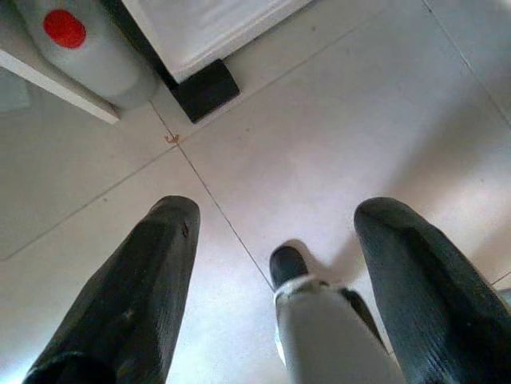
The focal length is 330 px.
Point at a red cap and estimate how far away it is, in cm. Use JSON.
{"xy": [79, 42], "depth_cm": 44.0}
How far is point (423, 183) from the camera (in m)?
0.644
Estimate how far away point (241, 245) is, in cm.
64.5
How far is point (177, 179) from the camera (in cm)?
65.9
